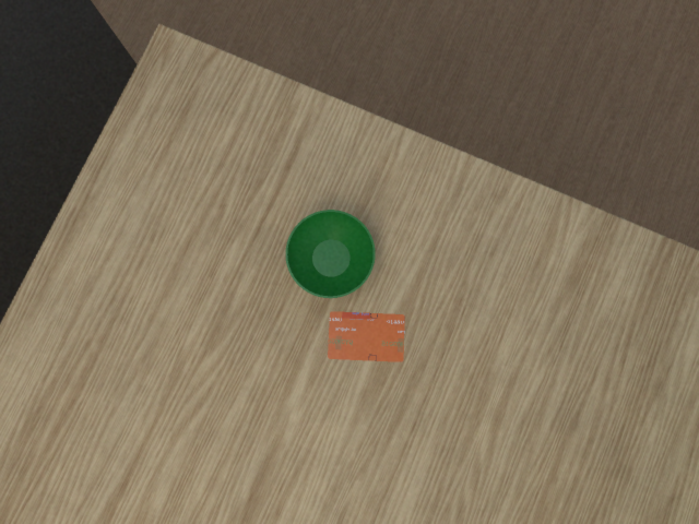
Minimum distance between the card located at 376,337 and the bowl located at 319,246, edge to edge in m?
around 0.03 m
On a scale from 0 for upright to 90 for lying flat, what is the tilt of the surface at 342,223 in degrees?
around 38 degrees
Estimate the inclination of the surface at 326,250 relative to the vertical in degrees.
around 90 degrees
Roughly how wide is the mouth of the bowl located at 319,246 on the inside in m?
around 0.09 m
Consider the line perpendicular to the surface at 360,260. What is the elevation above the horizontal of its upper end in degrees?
around 43 degrees
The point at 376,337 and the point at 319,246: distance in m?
around 0.12 m
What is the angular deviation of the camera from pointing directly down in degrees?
around 9 degrees
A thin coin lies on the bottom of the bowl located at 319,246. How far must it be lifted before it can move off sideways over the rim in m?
around 0.03 m
